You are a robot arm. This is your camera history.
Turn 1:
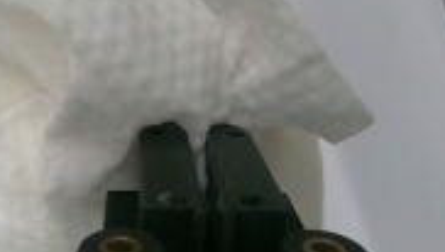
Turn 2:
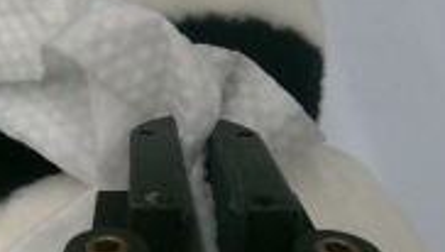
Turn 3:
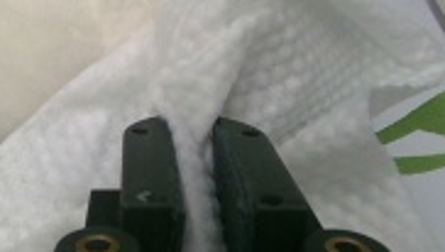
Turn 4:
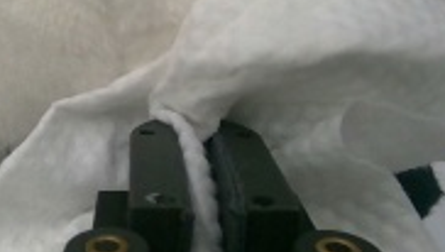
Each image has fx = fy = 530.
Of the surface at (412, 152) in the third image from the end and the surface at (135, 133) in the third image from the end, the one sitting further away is the surface at (412, 152) in the third image from the end.
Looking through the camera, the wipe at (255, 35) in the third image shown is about 10 cm away.
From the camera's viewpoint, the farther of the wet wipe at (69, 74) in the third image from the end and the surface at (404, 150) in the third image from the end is the surface at (404, 150) in the third image from the end.
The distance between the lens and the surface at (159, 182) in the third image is 8 cm.
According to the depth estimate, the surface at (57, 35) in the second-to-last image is 13 cm from the camera.
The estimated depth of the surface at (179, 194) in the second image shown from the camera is 8 cm.
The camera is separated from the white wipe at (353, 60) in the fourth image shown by 10 cm.
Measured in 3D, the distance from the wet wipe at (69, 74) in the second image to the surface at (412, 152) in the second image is 20 cm.
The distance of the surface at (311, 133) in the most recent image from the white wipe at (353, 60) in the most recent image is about 2 cm.
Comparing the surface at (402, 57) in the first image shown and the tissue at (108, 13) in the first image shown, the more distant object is the surface at (402, 57) in the first image shown.
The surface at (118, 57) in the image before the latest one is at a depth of 12 cm.
